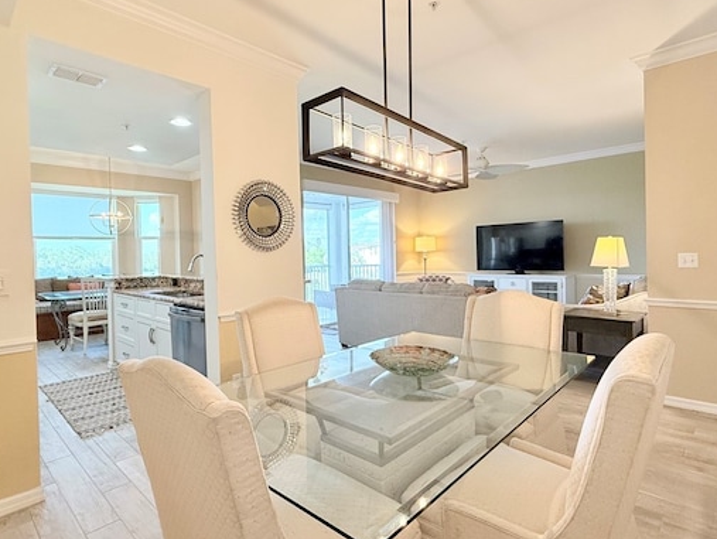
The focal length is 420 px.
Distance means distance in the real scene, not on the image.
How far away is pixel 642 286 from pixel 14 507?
6.02 meters

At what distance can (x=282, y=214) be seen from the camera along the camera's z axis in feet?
10.4

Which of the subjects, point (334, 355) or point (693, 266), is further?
point (693, 266)

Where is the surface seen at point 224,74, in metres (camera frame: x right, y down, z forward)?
(-0.91, -1.32, 2.84)

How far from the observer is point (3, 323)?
201 cm

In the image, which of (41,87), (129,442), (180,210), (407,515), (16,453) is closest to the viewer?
(407,515)

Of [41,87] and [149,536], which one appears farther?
[41,87]

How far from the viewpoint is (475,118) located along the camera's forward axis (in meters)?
4.66

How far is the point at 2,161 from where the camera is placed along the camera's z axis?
6.57 ft

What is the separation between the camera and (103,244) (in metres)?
7.18

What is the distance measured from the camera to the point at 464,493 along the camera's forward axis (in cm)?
135

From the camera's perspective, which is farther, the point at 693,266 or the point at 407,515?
the point at 693,266

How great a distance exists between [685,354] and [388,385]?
263cm

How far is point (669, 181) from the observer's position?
127 inches

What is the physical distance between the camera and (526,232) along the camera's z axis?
696cm

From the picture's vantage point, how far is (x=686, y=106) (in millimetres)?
3139

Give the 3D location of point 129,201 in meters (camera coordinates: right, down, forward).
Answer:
(-3.79, -1.12, 6.92)

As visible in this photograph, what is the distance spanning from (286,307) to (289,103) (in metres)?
1.70

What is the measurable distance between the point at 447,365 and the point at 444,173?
111cm

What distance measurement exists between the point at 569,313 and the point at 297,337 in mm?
2711

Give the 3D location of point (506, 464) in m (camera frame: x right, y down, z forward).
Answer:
(0.53, 0.69, 1.50)

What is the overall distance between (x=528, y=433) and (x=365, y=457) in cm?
96

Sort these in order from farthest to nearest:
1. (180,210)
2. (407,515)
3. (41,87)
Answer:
(180,210) > (41,87) > (407,515)
